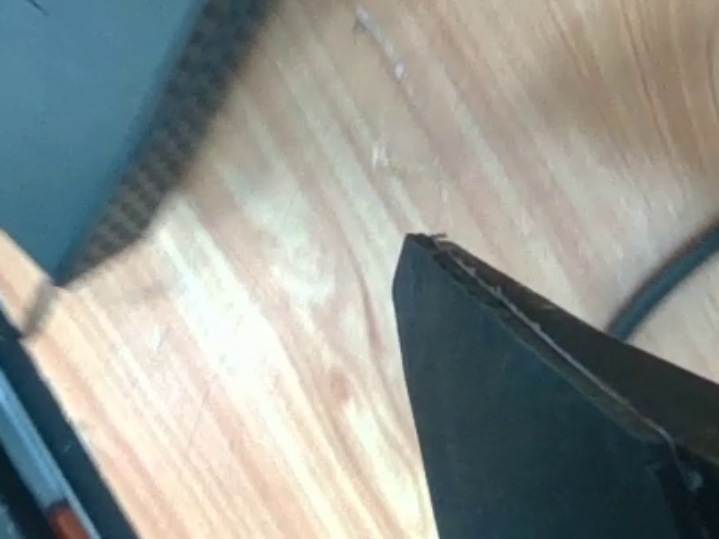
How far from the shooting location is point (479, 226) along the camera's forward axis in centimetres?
18.9

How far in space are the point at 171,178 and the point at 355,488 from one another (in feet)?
0.224

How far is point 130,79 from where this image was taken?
6.47 inches

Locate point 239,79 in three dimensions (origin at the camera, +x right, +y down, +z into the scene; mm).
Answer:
(-21, -33, 197)

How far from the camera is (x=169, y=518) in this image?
0.256m

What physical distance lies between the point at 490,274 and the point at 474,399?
0.015 meters

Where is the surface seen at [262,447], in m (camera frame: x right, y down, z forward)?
(-0.020, 0.035, 0.233)

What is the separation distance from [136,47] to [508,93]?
56 millimetres

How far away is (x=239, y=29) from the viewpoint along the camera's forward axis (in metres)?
0.178

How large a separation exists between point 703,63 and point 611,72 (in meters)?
0.012

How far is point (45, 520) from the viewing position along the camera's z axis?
289 mm

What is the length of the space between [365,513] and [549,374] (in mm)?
130

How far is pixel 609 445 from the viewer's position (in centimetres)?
9.3

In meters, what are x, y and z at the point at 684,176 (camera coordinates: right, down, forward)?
(0.043, -0.013, 0.171)

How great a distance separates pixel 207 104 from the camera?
0.191 metres

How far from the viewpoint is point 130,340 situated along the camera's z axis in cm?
23.8

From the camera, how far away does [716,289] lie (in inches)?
6.98

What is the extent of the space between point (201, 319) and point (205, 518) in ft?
0.162
